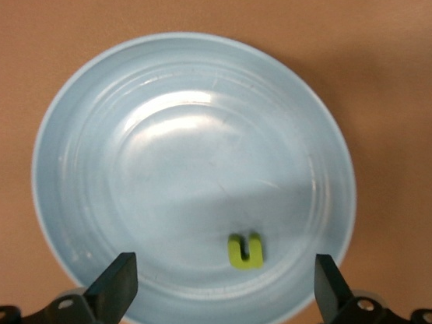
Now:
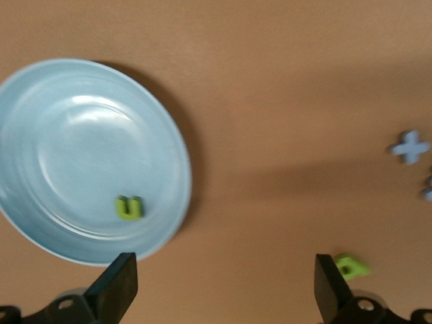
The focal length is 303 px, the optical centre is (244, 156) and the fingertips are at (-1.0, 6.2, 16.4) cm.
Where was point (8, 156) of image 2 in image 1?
[71, 195]
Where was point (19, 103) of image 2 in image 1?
[85, 115]
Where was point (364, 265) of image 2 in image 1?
out of view
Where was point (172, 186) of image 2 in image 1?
[312, 214]
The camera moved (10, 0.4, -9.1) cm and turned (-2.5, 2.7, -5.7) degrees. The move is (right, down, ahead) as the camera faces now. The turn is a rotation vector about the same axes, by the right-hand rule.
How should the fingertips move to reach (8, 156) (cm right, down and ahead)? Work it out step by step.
Match in image 1: (71, 195)
Lens distortion: small
Corrected for the turn = (71, 195) rotated by (2.5, -2.7, 5.7) degrees = (50, 164)
Shift in x = 50 − 8 = 42 px
Pixels from centre = 50 − 244 = -194 px
Depth = (focal length × move right − pixels from centre × move ahead) / shift = (303 × 10 − (-194) × (-9.1)) / 42 = (3030 − 1765.4) / 42 = 1264.6 / 42 = 30.1 cm
Right of the camera ≈ -23.8 cm
Down from the camera ≈ 0.0 cm
Offset = (right, down, depth) − fingertips = (-23.8, 0.0, 30.1) − (-1.0, 6.2, 16.4) = (-22.8, -6.2, 13.7) cm
If I closed now, would that point be between the fingertips? no
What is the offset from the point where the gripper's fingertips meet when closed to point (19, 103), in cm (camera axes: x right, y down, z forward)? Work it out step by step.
Match in image 1: (85, 115)
Lens distortion: small
Corrected for the turn = (85, 115) rotated by (2.5, -2.7, 5.7) degrees = (71, 83)
Shift in x = 71 − 19 = 52 px
Pixels from centre = 71 − 244 = -173 px
Depth = (focal length × move right − pixels from centre × move ahead) / shift = (303 × 10 − (-173) × (-9.1)) / 52 = (3030 − 1574.3) / 52 = 1455.7 / 52 = 28.0 cm
Right of the camera ≈ -21.0 cm
Down from the camera ≈ -5.0 cm
Offset = (right, down, depth) − fingertips = (-21.0, -5.0, 28.0) − (-1.0, 6.2, 16.4) = (-20.0, -11.2, 11.6) cm
If I closed now, would that point be between the fingertips? no
